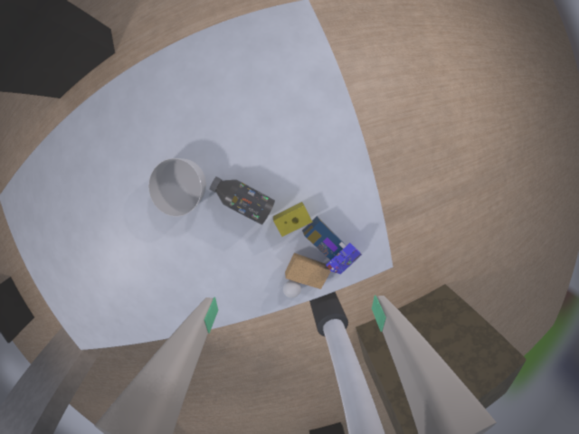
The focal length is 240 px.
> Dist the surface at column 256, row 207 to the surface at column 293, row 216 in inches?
3
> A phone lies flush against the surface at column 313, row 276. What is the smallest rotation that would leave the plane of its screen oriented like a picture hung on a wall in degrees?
90
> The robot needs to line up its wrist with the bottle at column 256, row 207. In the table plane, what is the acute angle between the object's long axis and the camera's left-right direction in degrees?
30
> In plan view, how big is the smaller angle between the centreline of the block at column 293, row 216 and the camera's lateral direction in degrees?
26
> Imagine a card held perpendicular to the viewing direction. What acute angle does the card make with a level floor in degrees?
17
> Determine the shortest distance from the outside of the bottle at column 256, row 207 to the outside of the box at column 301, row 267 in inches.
4
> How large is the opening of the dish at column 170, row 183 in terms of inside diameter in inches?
5
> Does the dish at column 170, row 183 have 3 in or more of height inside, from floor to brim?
no
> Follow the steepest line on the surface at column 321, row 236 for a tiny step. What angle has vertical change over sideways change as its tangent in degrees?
0
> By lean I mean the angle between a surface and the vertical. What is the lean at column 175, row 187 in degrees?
90
